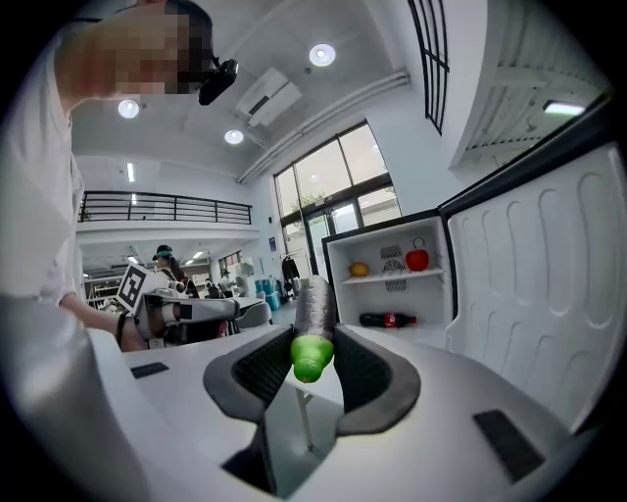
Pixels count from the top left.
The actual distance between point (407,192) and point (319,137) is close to 2.865 m.
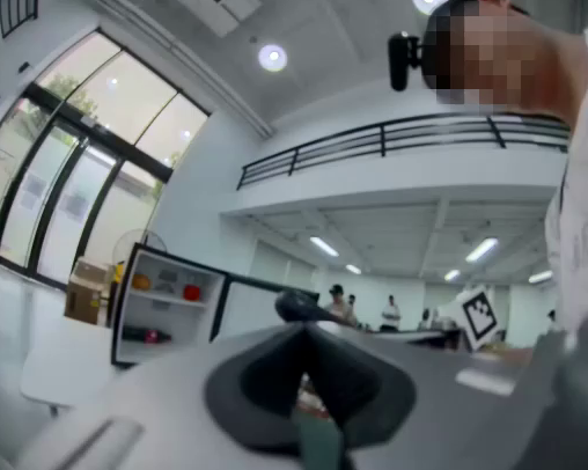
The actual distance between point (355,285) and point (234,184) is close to 5.038 m.
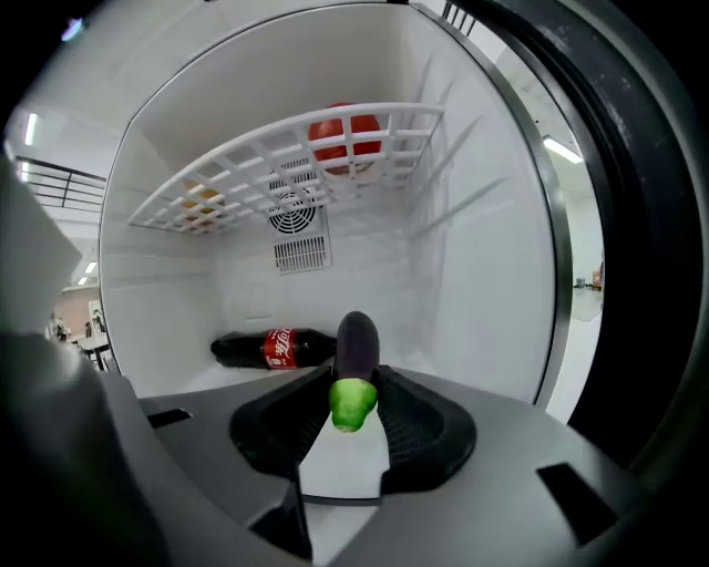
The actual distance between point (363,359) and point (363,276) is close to 0.165 m.
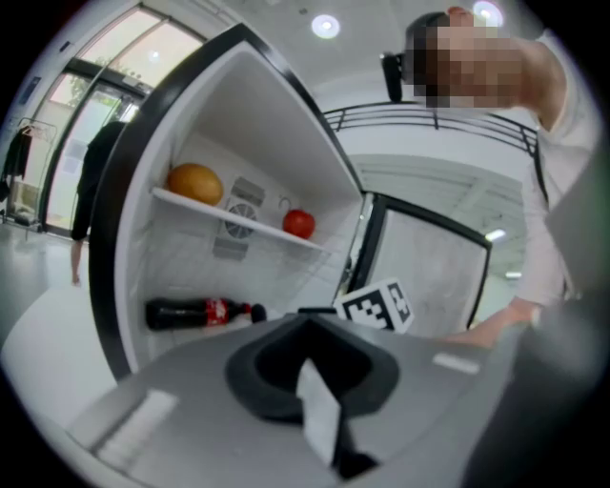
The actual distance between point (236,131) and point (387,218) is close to 0.363 m.
